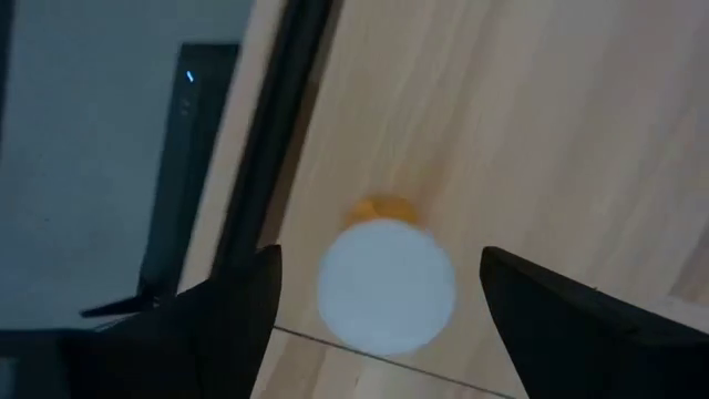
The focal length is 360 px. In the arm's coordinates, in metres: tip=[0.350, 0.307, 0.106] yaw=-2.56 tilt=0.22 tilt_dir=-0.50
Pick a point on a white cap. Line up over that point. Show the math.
White cap: pixel (386, 286)
Spot straight below the gripper: (390, 260)
Error right in the image ~ -0.001 m
Error up in the image ~ -0.009 m
Image right, in the arm's axes = (cos(yaw), sin(yaw)) = (cos(-2.56), sin(-2.56)) = (-0.836, -0.549)
Image up, in the arm's axes = (-sin(yaw), cos(yaw)) = (0.549, -0.836)
Move = error right * image right + error up * image up = -0.001 * (-0.836, -0.549) + (-0.009) * (0.549, -0.836) = (-0.004, 0.008) m
Goal = tip + move = (0.350, 0.307) + (-0.004, 0.008) = (0.346, 0.315) m
Length of the move = sqrt((-0.004)**2 + 0.008**2) = 0.009 m
Already lined up (within 0.02 m)? 0.009 < 0.02, so yes
